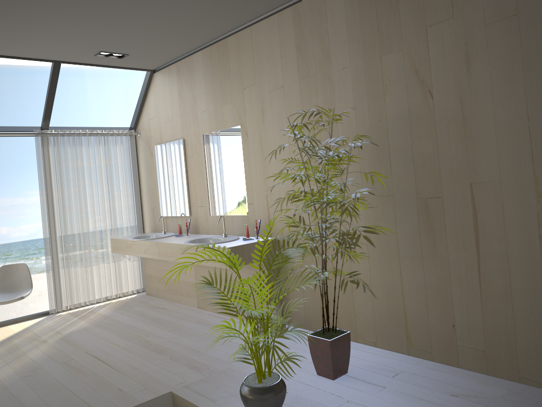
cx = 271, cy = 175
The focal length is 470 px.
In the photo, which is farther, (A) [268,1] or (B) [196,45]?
(B) [196,45]

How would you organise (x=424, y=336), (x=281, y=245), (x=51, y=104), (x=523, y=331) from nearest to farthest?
(x=523, y=331)
(x=424, y=336)
(x=281, y=245)
(x=51, y=104)

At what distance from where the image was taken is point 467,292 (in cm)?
290

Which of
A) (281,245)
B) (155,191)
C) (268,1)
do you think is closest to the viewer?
(268,1)

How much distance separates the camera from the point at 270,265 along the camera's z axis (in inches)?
110

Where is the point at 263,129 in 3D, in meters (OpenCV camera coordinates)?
(-0.06, -0.42, 4.24)

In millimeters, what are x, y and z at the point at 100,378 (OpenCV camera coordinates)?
(-1211, 1446, 3336)

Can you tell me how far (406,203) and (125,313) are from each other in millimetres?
3402

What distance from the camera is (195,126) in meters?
5.09

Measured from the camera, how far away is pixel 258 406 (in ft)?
8.08

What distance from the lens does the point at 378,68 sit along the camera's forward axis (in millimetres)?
3291

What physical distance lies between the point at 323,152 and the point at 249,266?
169 centimetres

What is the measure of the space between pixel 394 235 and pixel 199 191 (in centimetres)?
246

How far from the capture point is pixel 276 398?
248cm

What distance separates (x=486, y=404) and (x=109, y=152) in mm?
4811

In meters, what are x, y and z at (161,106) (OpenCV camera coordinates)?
(-1.32, -0.83, 5.62)

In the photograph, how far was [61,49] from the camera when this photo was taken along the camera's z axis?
15.0 ft

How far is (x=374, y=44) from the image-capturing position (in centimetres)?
331

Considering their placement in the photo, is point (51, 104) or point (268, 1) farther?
point (51, 104)

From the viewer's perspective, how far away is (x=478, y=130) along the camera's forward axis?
279cm

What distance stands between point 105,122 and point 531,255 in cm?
1475

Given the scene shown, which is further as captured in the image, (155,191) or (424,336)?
(155,191)

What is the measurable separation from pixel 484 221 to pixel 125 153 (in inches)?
175
